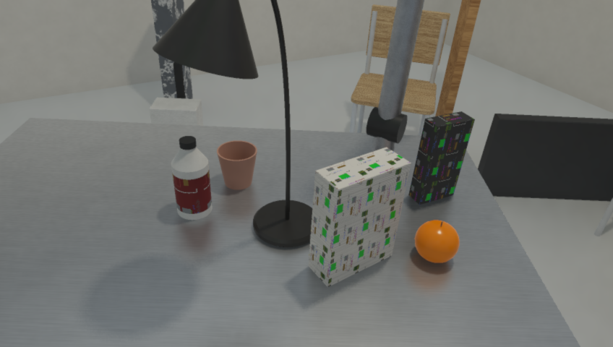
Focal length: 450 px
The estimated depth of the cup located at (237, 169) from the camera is 935 millimeters.
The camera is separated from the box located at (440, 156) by 908 millimeters.
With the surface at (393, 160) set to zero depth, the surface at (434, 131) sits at 153 millimeters.
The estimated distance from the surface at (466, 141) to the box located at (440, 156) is 66 millimeters.
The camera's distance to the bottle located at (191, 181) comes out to 834 millimeters.
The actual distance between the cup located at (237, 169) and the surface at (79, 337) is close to 417 millimeters.
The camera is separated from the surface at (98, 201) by 917 millimeters.
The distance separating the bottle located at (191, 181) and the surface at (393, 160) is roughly 370 millimeters.
